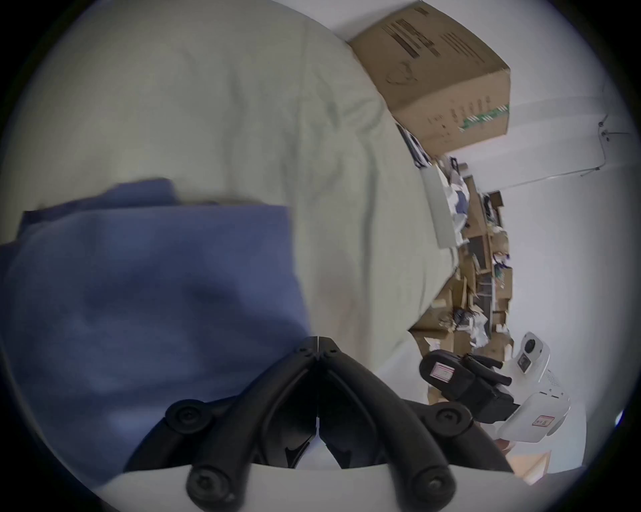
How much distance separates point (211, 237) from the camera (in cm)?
10.9

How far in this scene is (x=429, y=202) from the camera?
0.531 m

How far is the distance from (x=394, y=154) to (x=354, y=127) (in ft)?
0.525

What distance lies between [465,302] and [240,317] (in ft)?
4.864

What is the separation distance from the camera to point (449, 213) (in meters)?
0.501

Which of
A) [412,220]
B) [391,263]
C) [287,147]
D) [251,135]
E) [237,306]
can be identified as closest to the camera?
[237,306]

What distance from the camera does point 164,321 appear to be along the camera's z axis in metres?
0.086

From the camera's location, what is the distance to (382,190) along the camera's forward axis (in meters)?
0.293

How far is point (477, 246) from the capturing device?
1.665 m

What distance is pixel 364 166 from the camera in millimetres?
264

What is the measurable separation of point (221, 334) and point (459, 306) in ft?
4.499

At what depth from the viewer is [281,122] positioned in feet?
0.553

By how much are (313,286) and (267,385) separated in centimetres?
11.2

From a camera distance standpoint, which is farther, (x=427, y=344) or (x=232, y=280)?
(x=427, y=344)

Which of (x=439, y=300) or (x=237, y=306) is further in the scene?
(x=439, y=300)

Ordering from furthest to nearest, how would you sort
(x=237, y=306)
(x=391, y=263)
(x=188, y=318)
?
(x=391, y=263) > (x=237, y=306) > (x=188, y=318)

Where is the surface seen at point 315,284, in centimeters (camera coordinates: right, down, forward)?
(-0.5, 2.5, 17.1)

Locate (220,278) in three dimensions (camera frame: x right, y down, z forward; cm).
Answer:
(-6.6, 1.4, 11.3)

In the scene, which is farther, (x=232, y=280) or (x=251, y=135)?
(x=251, y=135)

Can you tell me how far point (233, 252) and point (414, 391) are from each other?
0.345 metres

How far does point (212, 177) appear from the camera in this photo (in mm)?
118

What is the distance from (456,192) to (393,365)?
3.128 ft

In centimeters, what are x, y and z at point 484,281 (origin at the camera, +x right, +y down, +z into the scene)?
(216.5, 33.1, 188.0)
